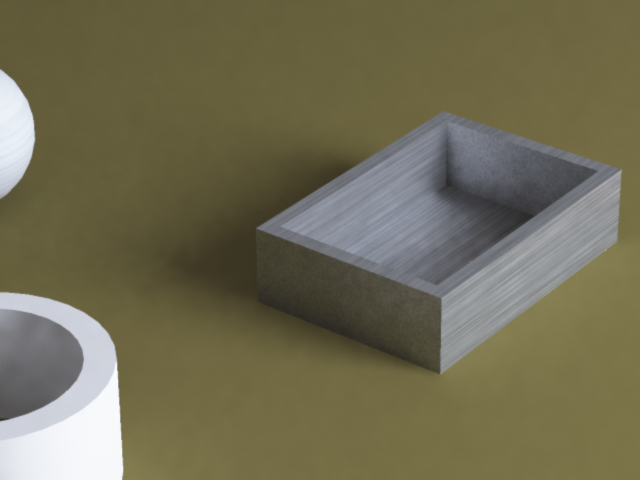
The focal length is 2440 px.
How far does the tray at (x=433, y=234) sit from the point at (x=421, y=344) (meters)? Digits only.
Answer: 0.099
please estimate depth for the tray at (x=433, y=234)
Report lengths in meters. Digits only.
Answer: 1.021
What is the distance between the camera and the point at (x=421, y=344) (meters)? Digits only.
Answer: 0.933
